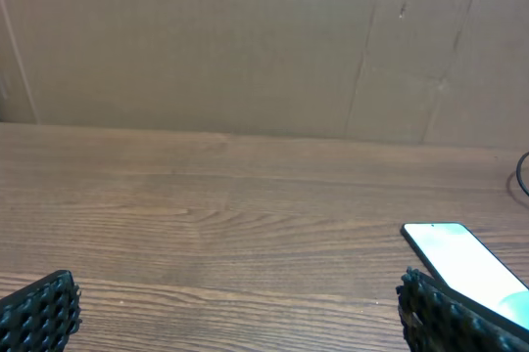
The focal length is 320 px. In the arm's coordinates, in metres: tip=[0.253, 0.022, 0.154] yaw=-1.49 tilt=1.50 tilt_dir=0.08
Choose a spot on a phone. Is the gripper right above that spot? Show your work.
Phone: at (457, 258)
Where the gripper would land: below the picture
Offset right in the picture ~ 0.243 m
Offset up in the picture ~ 0.177 m
Picture right, in the arm's axes = (cos(yaw), sin(yaw)) = (cos(-1.49), sin(-1.49)) = (0.081, -0.997)
Picture up, in the arm's axes = (-sin(yaw), cos(yaw)) = (0.997, 0.081)
Move = offset right * picture right + offset up * picture up = 0.243 * (0.081, -0.997) + 0.177 * (0.997, 0.081) = (0.196, -0.228) m
New position = tip + move = (0.253, 0.022) + (0.196, -0.228) = (0.449, -0.206) m
Length of the move = sqrt(0.196**2 + (-0.228)**2) = 0.301 m
Lined up (within 0.02 m)? 0.301 >= 0.02, so no
